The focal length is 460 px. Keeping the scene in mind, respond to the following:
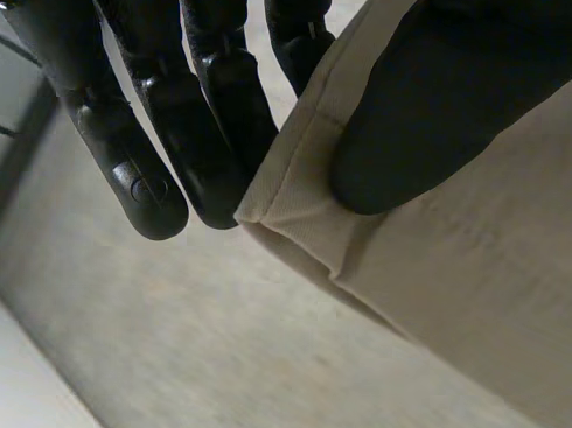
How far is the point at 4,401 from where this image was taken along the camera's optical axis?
27.70 inches

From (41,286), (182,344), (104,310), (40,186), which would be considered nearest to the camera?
(182,344)

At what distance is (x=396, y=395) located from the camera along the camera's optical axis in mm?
536

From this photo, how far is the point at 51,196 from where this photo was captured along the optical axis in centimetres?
115.5

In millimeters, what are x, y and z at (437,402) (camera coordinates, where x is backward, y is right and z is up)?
(-509, 171, -214)

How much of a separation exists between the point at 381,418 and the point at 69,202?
35.01 inches

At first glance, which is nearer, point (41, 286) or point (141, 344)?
point (141, 344)

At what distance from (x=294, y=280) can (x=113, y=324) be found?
0.407 m

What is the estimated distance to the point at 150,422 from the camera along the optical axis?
0.729 metres

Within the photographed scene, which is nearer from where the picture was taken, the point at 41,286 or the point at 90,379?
the point at 90,379

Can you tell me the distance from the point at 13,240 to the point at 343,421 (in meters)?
1.027

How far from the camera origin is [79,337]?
35.57 inches

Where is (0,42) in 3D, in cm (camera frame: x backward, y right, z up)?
(-113.9, -71.0, 42.7)

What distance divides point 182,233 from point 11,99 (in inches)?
28.35

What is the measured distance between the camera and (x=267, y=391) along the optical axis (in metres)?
0.635

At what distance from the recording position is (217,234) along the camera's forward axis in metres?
0.791

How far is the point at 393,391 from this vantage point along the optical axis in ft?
1.771

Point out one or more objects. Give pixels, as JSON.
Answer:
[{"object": "beige twill garment", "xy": [514, 297]}]
